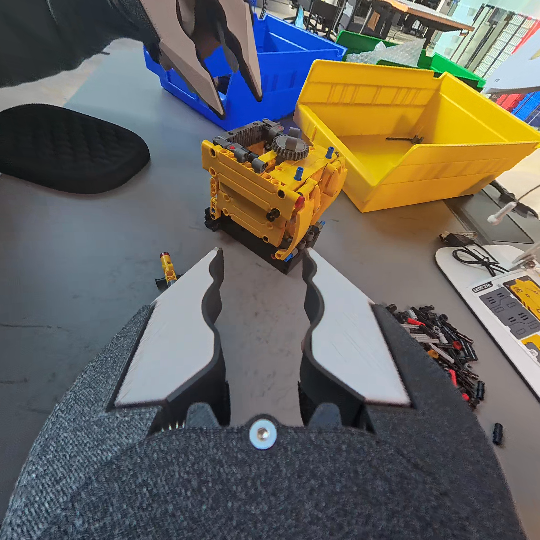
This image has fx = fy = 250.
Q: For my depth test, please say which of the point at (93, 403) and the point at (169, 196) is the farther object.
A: the point at (169, 196)
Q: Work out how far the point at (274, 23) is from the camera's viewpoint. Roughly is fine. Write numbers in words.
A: fifty-three centimetres
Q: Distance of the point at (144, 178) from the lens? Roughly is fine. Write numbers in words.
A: thirty centimetres
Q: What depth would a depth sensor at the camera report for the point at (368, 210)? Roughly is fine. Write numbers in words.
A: thirty-four centimetres
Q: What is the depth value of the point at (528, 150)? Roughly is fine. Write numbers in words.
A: thirty-six centimetres
